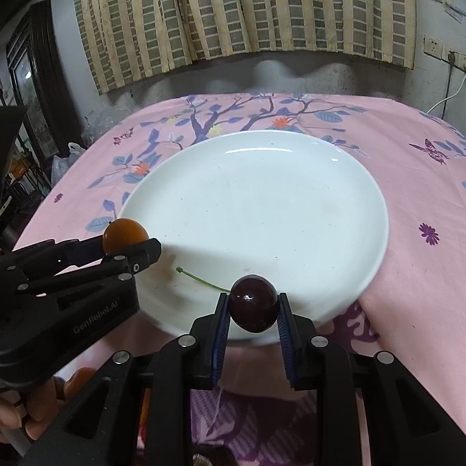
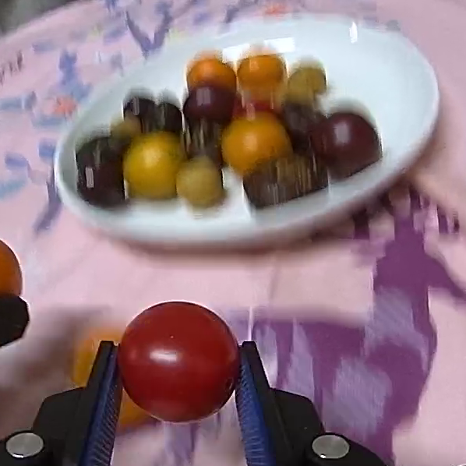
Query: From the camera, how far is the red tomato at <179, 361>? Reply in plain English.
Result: Roughly 10.8 centimetres from the viewpoint.
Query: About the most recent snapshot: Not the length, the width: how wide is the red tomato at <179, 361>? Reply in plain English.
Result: Maybe 3.0 centimetres.
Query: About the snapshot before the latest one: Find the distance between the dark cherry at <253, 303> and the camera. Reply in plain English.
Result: The dark cherry at <253, 303> sits about 10.6 centimetres away.
